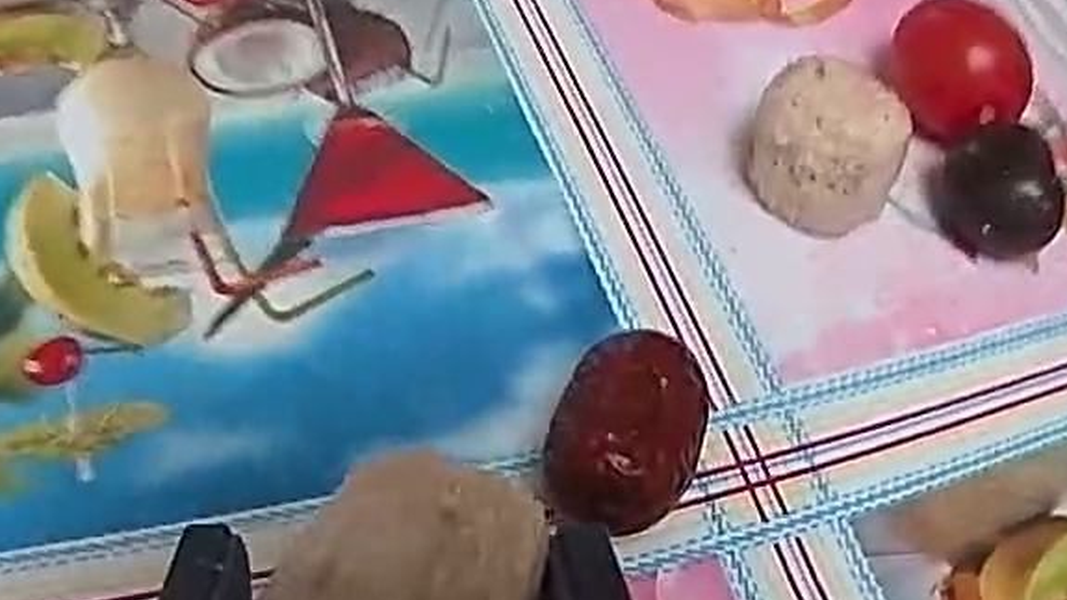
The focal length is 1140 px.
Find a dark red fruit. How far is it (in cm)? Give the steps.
Pixel: (622, 444)
Opposite edges: (558, 408), (698, 451)
Size in pixels = sqrt((698 - 558)^2 + (451 - 408)^2) = 146 px
Physical size ≈ 2.0 cm
Depth = focal length * physical size / size in pixels = 1140 * 2.0 / 146 = 15.6 cm
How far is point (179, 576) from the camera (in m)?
0.108
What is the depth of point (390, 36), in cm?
21.7
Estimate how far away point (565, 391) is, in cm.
16.0
